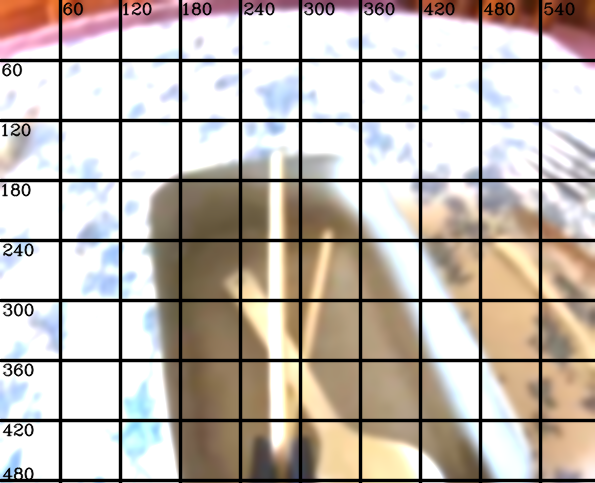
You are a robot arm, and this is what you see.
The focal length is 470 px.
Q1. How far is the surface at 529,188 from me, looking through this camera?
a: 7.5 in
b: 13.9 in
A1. b: 13.9 in

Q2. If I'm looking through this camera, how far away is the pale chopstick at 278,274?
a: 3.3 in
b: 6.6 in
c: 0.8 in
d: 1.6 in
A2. b: 6.6 in

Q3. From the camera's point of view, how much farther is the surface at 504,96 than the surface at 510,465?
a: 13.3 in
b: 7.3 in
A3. a: 13.3 in

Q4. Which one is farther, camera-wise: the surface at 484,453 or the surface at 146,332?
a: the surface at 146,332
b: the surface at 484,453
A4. a: the surface at 146,332

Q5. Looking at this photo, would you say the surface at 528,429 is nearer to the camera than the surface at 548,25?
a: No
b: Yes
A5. b: Yes

